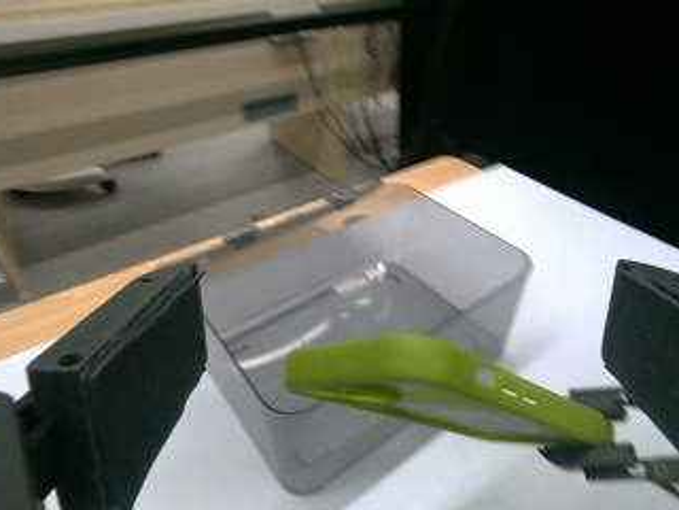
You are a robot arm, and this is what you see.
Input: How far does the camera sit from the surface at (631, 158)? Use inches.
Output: Depth: 49.2 inches.
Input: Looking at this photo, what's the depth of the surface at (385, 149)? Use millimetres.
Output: Around 2116 millimetres.
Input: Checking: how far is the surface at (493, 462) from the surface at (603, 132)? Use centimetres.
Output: 127.2 centimetres or so.
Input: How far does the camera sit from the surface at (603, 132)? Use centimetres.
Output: 129.5 centimetres or so.
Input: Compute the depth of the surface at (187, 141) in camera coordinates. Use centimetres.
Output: It's roughly 149.5 centimetres from the lens.
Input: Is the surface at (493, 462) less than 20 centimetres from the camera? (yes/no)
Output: No
